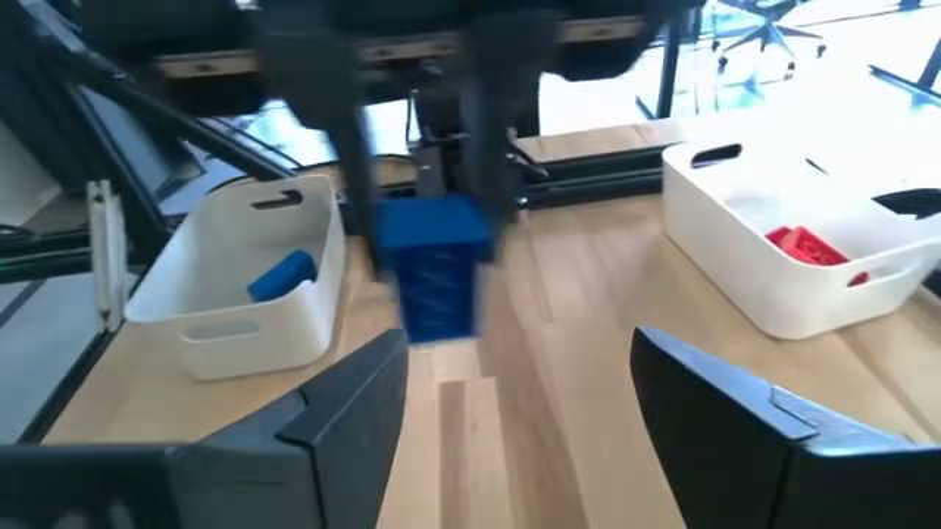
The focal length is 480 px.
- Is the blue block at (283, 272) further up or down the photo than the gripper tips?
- Up.
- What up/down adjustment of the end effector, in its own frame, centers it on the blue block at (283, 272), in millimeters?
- 107 millimeters down.
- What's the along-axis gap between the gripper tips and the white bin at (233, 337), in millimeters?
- 220 millimeters.
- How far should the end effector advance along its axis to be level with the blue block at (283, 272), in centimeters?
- 31.9 centimeters.
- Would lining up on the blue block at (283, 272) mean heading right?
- No.
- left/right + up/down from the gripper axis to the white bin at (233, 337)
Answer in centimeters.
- 19.9 centimeters to the left / 12.1 centimeters down.
